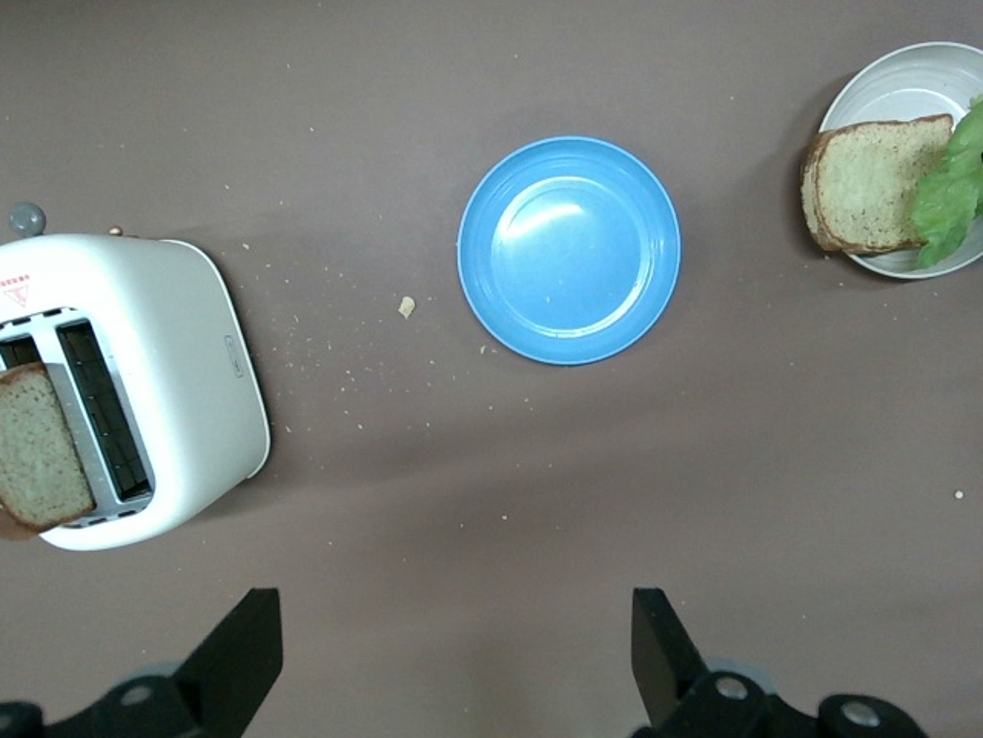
Prompt: Suppose the picture is shown in a mirror. Does the slice near (865, 168) then appear on the left?
Response: yes

Prompt: Sorting the slice near (865, 168) and the toaster near (128, 319) by pixel x in ascending order, which comes first, the slice near (865, 168) or the toaster near (128, 319)?
Response: the toaster

Prompt: With pixel rows counted downward from the top edge, which has the smaller row number, the slice near (865, 168) or the toaster near (128, 319)?
Response: the slice

